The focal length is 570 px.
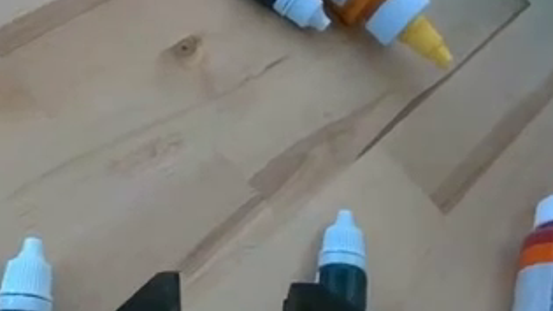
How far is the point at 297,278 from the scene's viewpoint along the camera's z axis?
0.723 ft

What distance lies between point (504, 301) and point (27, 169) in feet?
0.67

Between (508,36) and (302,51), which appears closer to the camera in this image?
(302,51)

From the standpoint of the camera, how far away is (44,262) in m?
0.17

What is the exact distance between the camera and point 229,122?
0.24 meters

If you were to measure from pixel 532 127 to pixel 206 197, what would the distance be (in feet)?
0.60

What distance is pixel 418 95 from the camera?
28.9 centimetres

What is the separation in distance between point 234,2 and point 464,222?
144 mm

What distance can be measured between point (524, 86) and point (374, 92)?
0.304 ft

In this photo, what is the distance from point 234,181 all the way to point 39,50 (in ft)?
0.31

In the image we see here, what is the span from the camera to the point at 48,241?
18.7 centimetres

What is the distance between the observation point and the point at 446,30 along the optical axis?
0.32 metres

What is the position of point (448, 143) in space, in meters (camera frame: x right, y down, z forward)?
(0.079, -0.005, 0.283)

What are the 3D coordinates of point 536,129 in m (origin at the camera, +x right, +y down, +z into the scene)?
(0.129, -0.012, 0.311)

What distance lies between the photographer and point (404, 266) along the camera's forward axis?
0.797ft

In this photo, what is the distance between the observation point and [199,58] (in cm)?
24.7

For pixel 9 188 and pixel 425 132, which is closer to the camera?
pixel 9 188

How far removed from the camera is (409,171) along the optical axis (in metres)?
0.27

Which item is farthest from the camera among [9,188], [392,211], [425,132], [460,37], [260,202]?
[460,37]

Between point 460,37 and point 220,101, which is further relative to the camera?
point 460,37

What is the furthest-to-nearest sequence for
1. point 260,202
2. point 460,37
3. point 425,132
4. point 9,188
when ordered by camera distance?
1. point 460,37
2. point 425,132
3. point 260,202
4. point 9,188

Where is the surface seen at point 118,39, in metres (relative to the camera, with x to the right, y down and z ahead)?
(-0.067, -0.049, 0.235)

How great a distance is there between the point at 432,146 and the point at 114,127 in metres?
0.15
